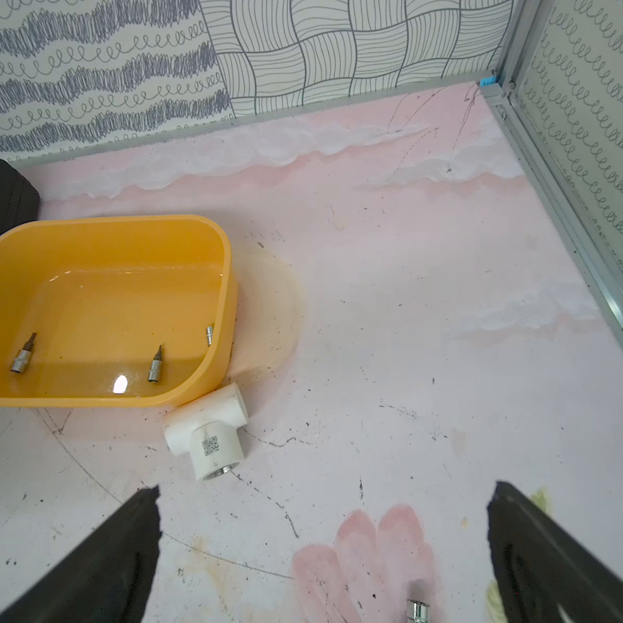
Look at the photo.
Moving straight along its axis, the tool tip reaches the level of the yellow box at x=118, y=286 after 0.27m.
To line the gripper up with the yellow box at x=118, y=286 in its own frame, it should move 0.22m to the left and 0.06m down.
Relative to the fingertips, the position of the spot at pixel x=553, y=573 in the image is lower.
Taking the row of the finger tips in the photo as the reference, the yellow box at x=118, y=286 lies above it.
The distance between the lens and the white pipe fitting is 0.27m.
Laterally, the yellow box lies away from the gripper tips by 0.22m to the left.
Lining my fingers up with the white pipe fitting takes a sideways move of 0.09m to the left.
